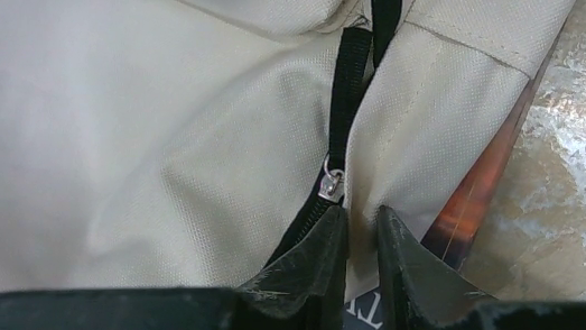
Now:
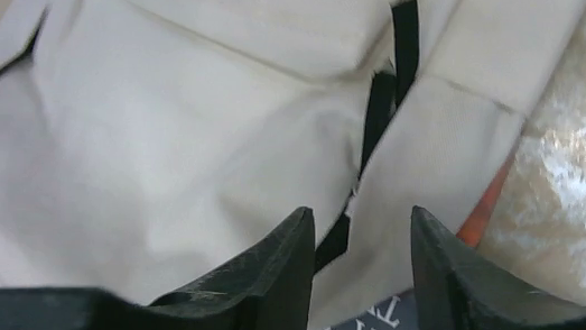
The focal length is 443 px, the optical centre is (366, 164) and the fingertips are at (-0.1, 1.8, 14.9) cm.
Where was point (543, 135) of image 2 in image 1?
[557, 103]
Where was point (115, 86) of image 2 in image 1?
[55, 48]
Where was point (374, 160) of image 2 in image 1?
[354, 131]
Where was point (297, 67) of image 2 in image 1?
[258, 22]
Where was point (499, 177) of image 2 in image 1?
[498, 151]
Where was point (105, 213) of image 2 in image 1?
[43, 198]
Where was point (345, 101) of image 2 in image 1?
[313, 60]
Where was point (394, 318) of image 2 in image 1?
[378, 319]
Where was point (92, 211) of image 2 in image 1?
[29, 193]
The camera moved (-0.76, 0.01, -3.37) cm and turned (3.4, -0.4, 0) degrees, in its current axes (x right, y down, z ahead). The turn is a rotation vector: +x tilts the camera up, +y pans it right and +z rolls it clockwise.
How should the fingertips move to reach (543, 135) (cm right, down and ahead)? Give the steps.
Match in image 1: (557, 103)
Lens distortion: small
With the camera's turn undone = (557, 103) rotated by (-3.4, 0.4, 0) degrees = (559, 129)
Disparity in x = 559 − 543 = 16 px
Pixels from centre = 559 − 366 = 193 px
Depth = (focal length × move right − pixels from centre × move ahead) / disparity = (443 × (-0.76) − 193 × (-3.37)) / 16 = (-336.68 − (-650.41)) / 16 = 313.73 / 16 = 19.6 cm
Right of the camera = (x − centre x) × depth / focal length = (543 − 366) × 19.6 / 443 = 7.8 cm
Down from the camera = (y − centre y) × depth / focal length = (135 − 164) × 19.6 / 443 = -1.3 cm
Offset = (right, down, depth) − fingertips = (7.8, -1.3, 19.6) − (-0.1, 1.8, 14.9) = (7.9, -3.1, 4.7) cm
Would the fingertips close on that exact spot? no
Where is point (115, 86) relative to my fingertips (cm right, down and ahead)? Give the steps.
Match in image 1: (55, 48)
Lens distortion: small
With the camera's turn undone = (55, 48) rotated by (-3.4, 0.4, 0) degrees = (64, 76)
Disparity in x = 64 − 115 = -51 px
Pixels from centre = 64 − 366 = -302 px
Depth = (focal length × move right − pixels from centre × move ahead) / disparity = (443 × (-0.76) − (-302) × (-3.37)) / (-51) = (-336.68 − 1017.74) / (-51) = -1354.42 / (-51) = 26.6 cm
Right of the camera ≈ -15.2 cm
Down from the camera ≈ -4.7 cm
Offset = (right, down, depth) − fingertips = (-15.2, -4.7, 26.6) − (-0.1, 1.8, 14.9) = (-15.1, -6.5, 11.7) cm
Would the fingertips close on that exact spot? no
